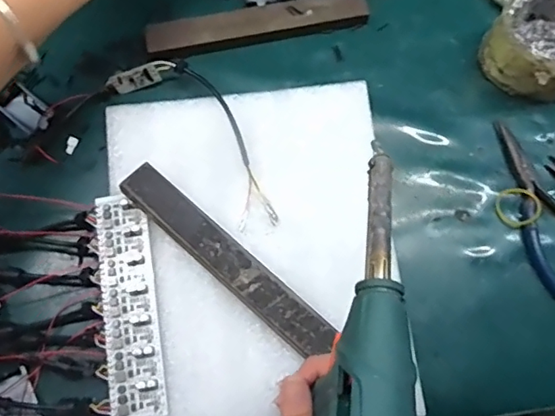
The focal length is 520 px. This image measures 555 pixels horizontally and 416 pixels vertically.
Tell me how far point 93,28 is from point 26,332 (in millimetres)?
283

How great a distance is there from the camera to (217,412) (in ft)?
1.258

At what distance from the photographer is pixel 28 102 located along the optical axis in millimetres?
474

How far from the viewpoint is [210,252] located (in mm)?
401

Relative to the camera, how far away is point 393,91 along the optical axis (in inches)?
19.25

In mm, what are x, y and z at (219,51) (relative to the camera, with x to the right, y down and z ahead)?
(-54, -147, 487)

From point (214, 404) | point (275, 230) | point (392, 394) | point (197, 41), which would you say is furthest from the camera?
point (197, 41)

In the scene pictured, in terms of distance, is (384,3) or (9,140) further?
(384,3)

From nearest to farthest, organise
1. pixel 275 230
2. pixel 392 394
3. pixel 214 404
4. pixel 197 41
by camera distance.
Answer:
pixel 392 394
pixel 214 404
pixel 275 230
pixel 197 41

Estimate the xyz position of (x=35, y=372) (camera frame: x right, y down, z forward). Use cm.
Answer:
(-18.3, 12.4, 39.4)

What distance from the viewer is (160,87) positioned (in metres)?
0.481

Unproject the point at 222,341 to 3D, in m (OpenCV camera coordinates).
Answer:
(-0.042, 0.102, 0.403)

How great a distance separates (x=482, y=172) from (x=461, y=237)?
6.5cm

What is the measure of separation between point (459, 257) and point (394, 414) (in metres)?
0.217

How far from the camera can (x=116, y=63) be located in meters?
0.475

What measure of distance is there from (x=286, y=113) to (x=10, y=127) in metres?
0.247

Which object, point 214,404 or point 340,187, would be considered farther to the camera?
point 340,187

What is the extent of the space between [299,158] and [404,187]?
0.096 meters

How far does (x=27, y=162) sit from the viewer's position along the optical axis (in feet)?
1.487

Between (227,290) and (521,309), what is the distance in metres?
0.237

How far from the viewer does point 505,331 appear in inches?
16.59

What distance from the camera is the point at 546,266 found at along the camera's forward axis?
43.3 cm

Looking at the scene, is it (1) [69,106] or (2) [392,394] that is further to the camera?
(1) [69,106]
